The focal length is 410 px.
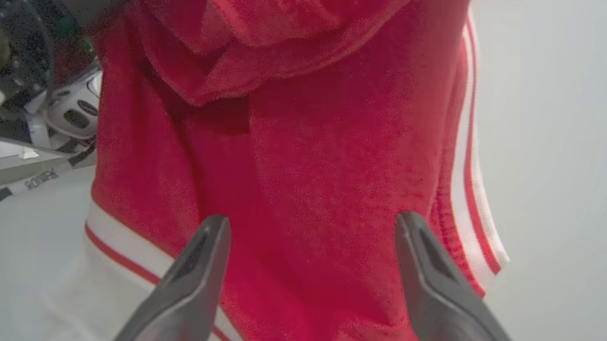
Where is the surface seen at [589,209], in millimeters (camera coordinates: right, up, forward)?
(429, -59, 614)

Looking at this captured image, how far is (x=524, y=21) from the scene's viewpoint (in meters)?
0.598

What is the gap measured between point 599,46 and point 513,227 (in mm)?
301

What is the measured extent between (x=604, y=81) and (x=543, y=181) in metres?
0.167

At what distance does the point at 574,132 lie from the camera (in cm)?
60.1

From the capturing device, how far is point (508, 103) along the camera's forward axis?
0.639 meters

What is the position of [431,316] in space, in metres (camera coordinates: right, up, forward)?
(0.026, -0.030, 0.085)

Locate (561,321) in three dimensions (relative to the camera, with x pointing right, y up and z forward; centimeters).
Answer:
(42.1, -24.7, 67.4)

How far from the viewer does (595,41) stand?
1.833 ft

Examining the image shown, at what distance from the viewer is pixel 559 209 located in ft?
2.090

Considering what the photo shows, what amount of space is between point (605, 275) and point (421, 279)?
70.0 centimetres

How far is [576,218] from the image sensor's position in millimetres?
627

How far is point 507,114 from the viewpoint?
643 millimetres

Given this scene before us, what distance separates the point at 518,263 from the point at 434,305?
2.294 ft

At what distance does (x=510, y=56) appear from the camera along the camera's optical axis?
24.46 inches

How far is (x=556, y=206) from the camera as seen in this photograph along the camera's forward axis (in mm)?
639
